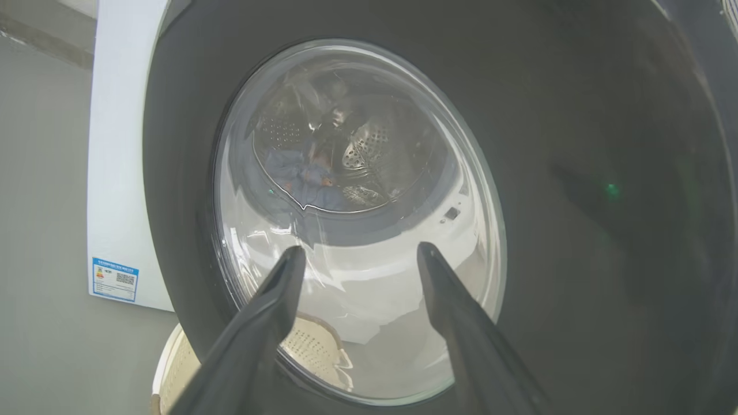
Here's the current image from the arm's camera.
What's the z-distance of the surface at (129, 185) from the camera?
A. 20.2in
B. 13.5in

B.

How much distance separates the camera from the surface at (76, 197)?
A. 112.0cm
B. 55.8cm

B.

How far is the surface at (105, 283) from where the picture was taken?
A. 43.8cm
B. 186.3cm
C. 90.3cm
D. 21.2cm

A.

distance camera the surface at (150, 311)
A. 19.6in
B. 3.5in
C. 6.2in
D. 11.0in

A.

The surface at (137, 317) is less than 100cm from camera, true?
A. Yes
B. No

A.

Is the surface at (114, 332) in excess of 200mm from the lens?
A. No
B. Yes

B.

